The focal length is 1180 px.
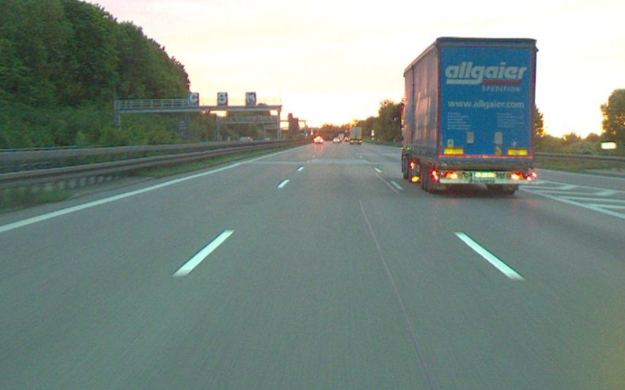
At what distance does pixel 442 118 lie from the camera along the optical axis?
96.0 ft

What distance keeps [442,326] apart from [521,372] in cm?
189

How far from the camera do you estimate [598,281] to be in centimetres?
1263

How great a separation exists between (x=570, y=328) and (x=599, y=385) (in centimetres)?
232

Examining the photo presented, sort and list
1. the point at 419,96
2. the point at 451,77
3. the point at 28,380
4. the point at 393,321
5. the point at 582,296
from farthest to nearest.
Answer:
the point at 419,96 > the point at 451,77 > the point at 582,296 > the point at 393,321 > the point at 28,380

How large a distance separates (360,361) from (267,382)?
924mm

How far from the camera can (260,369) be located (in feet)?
25.8

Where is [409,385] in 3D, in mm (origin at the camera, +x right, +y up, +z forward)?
(592, -1108, 7259)

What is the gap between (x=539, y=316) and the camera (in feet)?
33.4

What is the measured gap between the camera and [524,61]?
29405 mm

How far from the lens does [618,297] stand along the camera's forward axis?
11.3 meters

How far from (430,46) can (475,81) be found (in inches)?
172

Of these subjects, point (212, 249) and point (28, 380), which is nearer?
point (28, 380)

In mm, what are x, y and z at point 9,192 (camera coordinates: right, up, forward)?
(-7253, 83, 28680)

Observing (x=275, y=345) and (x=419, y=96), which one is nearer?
(x=275, y=345)

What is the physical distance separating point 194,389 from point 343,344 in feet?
6.18

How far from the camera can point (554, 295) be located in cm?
1142

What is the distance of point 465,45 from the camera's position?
29.5 m

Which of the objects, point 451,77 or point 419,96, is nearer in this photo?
point 451,77

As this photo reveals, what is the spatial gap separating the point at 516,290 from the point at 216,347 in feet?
13.6

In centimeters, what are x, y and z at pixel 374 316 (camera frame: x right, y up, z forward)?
(52, -98, 1009)

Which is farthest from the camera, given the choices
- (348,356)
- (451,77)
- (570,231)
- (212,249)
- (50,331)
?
(451,77)

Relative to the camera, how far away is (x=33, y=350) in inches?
334
